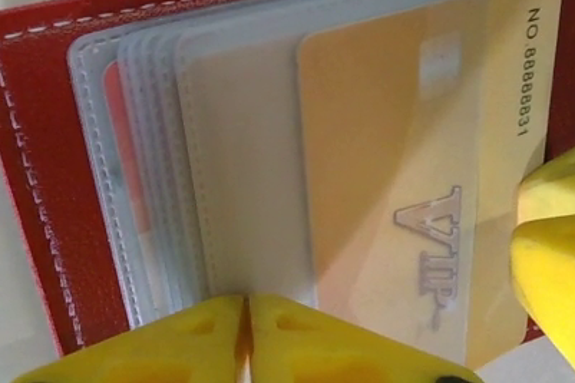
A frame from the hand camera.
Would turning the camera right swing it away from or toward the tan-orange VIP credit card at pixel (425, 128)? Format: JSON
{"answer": "toward"}
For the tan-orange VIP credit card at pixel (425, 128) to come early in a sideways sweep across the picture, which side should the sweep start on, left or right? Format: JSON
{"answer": "right"}
